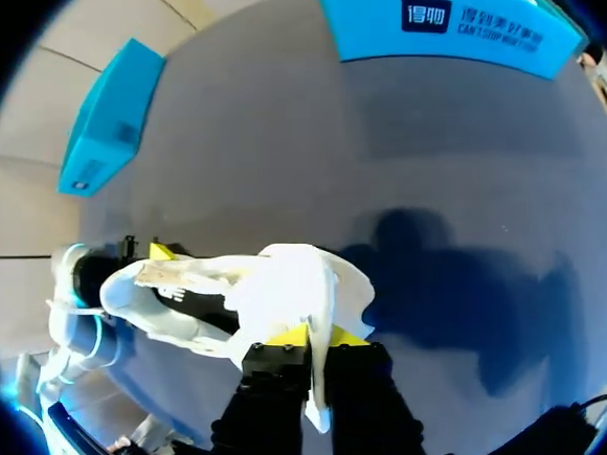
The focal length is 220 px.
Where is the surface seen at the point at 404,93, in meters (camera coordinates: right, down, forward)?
(0.106, -0.149, 0.190)

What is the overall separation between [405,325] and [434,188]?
0.132 m

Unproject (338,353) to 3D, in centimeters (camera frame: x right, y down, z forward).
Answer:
(1.4, 5.3, 8.2)

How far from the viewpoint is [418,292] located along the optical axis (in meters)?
0.175

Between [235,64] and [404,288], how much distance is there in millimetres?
387

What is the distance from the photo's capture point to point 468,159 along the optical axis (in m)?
0.166

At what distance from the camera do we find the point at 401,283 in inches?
7.12

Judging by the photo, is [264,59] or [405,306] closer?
[405,306]

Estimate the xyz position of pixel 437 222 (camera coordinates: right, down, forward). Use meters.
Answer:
(0.122, -0.006, 0.174)

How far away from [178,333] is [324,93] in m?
0.318

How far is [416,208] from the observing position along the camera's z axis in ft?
0.595

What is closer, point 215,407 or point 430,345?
point 430,345

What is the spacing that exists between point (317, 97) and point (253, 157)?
0.100m

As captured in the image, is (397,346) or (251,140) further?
(251,140)

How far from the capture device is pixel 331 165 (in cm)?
21.0

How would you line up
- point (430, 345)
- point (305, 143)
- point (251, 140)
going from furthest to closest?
1. point (251, 140)
2. point (305, 143)
3. point (430, 345)

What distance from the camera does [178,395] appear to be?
0.273 metres

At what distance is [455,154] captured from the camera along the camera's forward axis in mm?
171

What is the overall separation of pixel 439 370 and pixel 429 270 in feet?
0.365

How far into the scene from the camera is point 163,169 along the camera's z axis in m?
0.295

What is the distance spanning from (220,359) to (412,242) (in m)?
0.271

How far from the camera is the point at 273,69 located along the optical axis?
24.5 centimetres

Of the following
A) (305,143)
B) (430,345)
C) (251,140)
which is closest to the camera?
(430,345)
